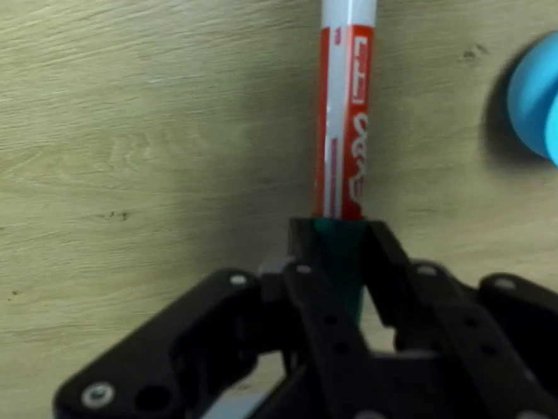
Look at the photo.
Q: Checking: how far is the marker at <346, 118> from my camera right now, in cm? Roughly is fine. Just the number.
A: 16
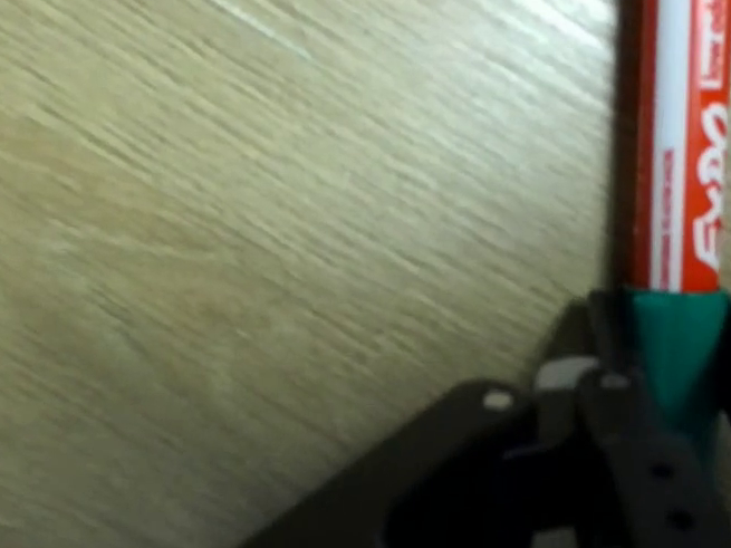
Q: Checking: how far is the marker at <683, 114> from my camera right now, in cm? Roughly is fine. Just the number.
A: 15
